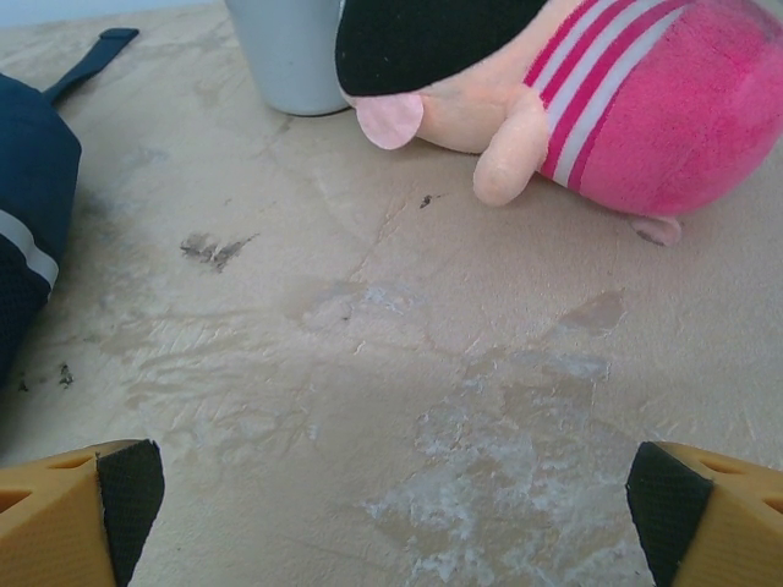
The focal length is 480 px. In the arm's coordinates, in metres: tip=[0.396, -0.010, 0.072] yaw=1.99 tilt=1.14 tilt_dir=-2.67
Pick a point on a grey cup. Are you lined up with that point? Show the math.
Grey cup: at (288, 50)
Going straight down, the gripper lands at: (418, 538)
Offset right in the image: about -0.051 m
Offset up in the image: about 0.200 m
Image right, in the arm's axes = (cos(yaw), sin(yaw)) = (cos(1.99), sin(1.99)) = (-0.407, 0.913)
Image up, in the arm's axes = (-sin(yaw), cos(yaw)) = (-0.913, -0.407)
Move = offset right * image right + offset up * image up = -0.051 * (-0.407, 0.913) + 0.200 * (-0.913, -0.407) = (-0.162, -0.128) m
Goal = tip + move = (0.396, -0.010) + (-0.162, -0.128) = (0.234, -0.138) m
Length of the move = sqrt((-0.162)^2 + (-0.128)^2) = 0.206 m
Lined up (within 0.02 m)? 0.206 >= 0.02, so no
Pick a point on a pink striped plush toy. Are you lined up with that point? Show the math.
Pink striped plush toy: at (587, 99)
Going straight down, the gripper lands at: (418, 538)
Offset right in the image: about 0.068 m
Offset up in the image: about 0.125 m
Image right, in the arm's axes = (cos(yaw), sin(yaw)) = (cos(1.99), sin(1.99)) = (-0.407, 0.913)
Image up, in the arm's axes = (-sin(yaw), cos(yaw)) = (-0.913, -0.407)
Move = offset right * image right + offset up * image up = 0.068 * (-0.407, 0.913) + 0.125 * (-0.913, -0.407) = (-0.142, 0.011) m
Goal = tip + move = (0.396, -0.010) + (-0.142, 0.011) = (0.254, 0.001) m
Length of the move = sqrt((-0.142)^2 + 0.011^2) = 0.142 m
Lined up (within 0.02 m)? 0.142 >= 0.02, so no
